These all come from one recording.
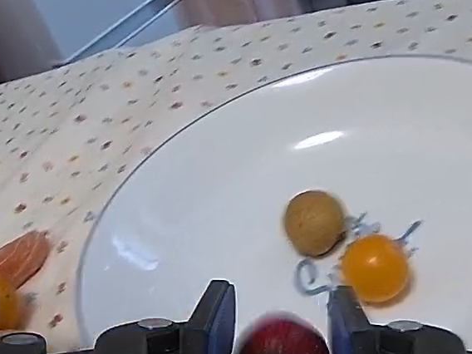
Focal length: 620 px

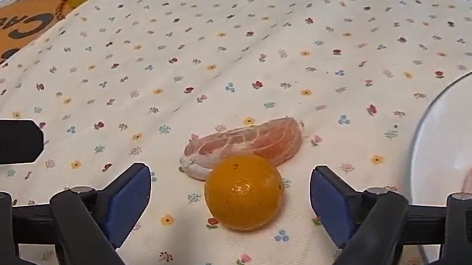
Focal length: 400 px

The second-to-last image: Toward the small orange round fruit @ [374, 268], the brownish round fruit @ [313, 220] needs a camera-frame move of 2 cm to the right, 1 cm down and 3 cm back.
